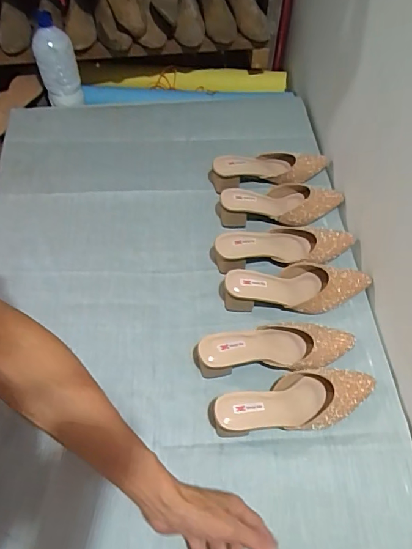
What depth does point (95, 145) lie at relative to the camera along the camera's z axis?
3.346 ft

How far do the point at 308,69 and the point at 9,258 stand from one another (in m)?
0.980

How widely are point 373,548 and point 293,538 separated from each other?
4.17 inches

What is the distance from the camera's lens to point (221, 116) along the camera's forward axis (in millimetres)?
1088

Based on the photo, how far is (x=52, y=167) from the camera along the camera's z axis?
98.1cm

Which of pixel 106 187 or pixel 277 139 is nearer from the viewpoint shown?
pixel 106 187

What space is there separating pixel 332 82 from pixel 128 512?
1203mm

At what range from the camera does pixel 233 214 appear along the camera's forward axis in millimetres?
850

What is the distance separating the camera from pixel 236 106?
3.696 ft

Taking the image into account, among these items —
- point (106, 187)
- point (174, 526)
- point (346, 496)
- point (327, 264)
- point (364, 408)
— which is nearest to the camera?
point (174, 526)

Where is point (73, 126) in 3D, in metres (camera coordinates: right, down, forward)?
(-0.329, -0.367, 1.070)

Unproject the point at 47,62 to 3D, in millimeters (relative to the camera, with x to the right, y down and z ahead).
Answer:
(-381, -509, 1038)

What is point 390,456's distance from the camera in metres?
0.632

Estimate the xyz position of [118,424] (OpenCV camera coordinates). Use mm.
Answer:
(-93, 159, 459)

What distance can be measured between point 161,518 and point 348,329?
0.446 metres

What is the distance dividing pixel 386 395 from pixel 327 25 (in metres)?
0.863

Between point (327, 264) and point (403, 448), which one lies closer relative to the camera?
point (403, 448)

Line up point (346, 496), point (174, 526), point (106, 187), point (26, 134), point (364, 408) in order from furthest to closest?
point (26, 134)
point (106, 187)
point (364, 408)
point (346, 496)
point (174, 526)

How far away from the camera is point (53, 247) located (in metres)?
0.844

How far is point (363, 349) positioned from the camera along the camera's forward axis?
2.371ft

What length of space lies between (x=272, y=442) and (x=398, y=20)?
2.930ft

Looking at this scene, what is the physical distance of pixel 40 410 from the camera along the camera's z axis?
432mm

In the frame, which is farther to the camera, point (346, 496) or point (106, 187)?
point (106, 187)
